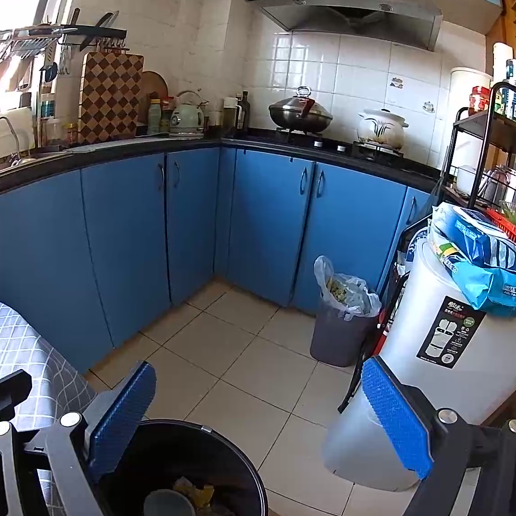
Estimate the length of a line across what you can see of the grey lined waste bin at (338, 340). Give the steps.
Real size ≈ 20.7 cm
Edges: (313, 328), (362, 342)
Size in the image = sqrt((362 - 313)^2 + (342 - 328)^2) = 51 px
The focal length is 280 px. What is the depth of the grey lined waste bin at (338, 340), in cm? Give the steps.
Distance from the camera = focal length * real size / size in the image = 280 * 20.7 / 51 = 113.6 cm
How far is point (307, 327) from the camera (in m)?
1.331
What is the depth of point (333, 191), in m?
1.050
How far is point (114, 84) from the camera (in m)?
0.871
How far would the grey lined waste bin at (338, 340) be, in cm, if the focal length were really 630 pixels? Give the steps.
Distance from the camera = focal length * real size / size in the image = 630 * 20.7 / 51 = 255.7 cm
